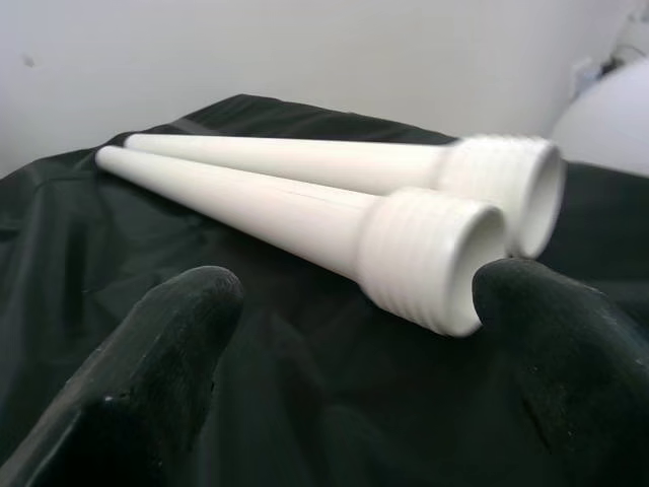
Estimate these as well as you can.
1. Tell me how far into the scene the surface at x=518, y=205 sits, measured from the camera.
The depth is 13.4 cm.
2. Tell me how far into the scene the surface at x=1, y=229 sits, measured from the camera.
The depth is 29.6 cm.
3. Tell me how far into the scene the surface at x=629, y=344 sits, measured from the camera.
The depth is 6.2 cm.
4. Tell me how far into the scene the surface at x=565, y=456 sits, measured from the camera.
The depth is 6.7 cm.
5. Tell me how far into the scene the surface at x=330, y=155 sits, measured from the camera.
The depth is 19.8 cm.
